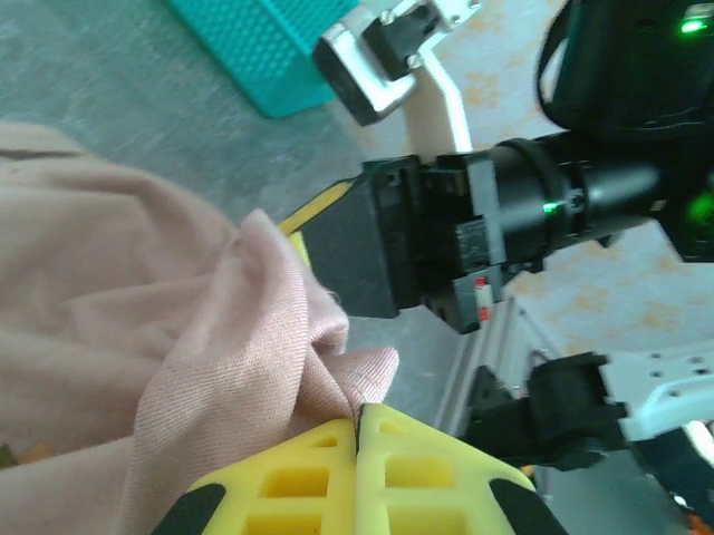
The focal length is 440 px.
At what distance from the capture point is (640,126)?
0.171 m

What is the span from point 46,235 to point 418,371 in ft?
1.148

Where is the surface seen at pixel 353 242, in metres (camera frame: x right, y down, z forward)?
(0.001, -0.010, 0.175)

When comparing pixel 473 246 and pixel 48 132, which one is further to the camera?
pixel 48 132

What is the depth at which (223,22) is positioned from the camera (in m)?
0.452

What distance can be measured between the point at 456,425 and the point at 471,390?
6.2 centimetres

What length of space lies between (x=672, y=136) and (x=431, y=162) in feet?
0.319

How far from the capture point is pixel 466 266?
6.41 inches

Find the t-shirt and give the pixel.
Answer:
[166,334]

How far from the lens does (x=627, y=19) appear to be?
0.149m

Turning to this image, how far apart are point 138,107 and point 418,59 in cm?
30.4

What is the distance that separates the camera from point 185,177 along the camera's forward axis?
1.234 feet

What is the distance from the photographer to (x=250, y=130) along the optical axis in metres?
0.472

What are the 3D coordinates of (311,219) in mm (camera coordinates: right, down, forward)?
(-15, -19, 171)

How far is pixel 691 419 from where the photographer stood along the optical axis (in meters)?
0.342

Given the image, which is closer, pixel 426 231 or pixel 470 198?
pixel 470 198

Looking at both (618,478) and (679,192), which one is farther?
(618,478)

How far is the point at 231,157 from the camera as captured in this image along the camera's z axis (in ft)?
1.409
